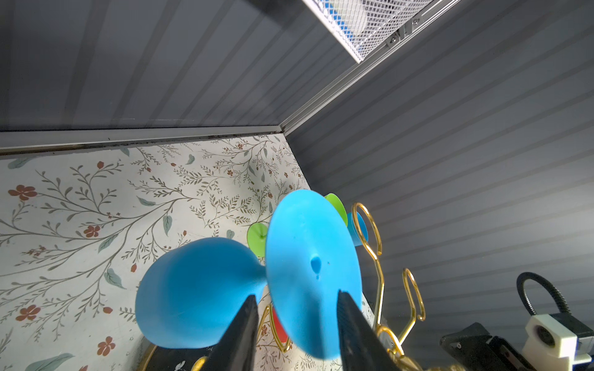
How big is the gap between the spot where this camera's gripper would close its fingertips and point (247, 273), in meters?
0.056

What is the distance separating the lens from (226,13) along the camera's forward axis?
0.272 metres

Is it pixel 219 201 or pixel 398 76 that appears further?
pixel 398 76

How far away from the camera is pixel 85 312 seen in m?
0.242

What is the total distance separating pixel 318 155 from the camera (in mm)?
788

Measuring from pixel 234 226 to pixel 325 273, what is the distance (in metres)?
0.368

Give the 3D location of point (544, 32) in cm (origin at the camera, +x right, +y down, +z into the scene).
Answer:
(55.2, -31.9, 46.3)

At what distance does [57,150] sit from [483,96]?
2.825 feet

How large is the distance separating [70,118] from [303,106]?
0.593 m

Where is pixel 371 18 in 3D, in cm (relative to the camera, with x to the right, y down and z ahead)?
(8.6, -17.9, 23.8)

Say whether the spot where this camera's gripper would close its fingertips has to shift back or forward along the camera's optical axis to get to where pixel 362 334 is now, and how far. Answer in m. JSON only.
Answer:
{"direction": "back", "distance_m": 0.027}

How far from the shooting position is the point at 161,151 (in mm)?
384

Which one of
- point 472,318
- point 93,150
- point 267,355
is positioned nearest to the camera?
point 93,150

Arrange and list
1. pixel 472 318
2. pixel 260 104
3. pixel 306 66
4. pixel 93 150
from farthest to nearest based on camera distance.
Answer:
pixel 472 318 > pixel 260 104 > pixel 306 66 > pixel 93 150

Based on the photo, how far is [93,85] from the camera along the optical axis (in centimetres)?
27.0

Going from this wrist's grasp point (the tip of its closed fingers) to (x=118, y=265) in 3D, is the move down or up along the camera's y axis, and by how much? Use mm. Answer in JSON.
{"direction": "down", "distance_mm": 51}

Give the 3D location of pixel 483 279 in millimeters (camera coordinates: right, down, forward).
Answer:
(557, 264, 621)

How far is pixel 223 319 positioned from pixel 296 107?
26.70 inches

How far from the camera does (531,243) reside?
54.9 centimetres

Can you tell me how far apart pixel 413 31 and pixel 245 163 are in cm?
56.1

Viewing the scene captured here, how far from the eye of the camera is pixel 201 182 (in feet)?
1.391

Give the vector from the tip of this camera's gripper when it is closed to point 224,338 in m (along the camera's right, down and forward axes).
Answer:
(-0.024, -0.004, -0.027)

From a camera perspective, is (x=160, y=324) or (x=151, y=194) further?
(x=151, y=194)

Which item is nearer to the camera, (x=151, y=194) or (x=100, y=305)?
(x=100, y=305)

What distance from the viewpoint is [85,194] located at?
281 millimetres

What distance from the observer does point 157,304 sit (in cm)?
15.1

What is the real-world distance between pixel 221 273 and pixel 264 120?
0.594 metres
